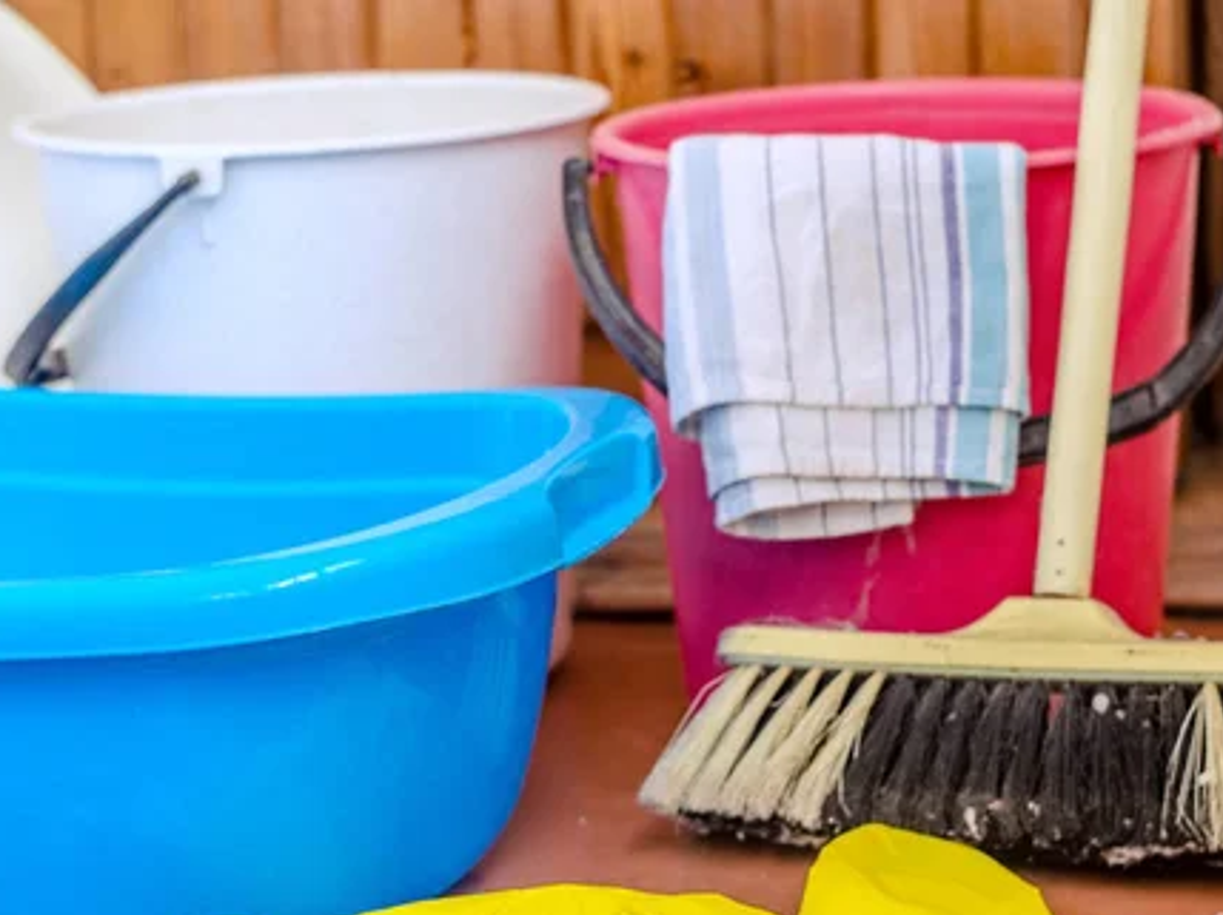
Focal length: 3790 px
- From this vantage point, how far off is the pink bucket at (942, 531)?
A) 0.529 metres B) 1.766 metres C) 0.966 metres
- B
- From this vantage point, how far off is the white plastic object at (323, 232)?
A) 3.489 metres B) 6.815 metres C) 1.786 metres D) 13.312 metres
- C
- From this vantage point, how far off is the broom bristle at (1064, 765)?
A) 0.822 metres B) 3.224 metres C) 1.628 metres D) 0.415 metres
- C
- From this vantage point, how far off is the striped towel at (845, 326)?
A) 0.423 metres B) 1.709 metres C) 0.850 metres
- B
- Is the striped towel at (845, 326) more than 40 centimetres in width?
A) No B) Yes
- A
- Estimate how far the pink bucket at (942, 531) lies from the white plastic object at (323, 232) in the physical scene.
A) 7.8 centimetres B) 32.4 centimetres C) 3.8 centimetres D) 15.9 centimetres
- B
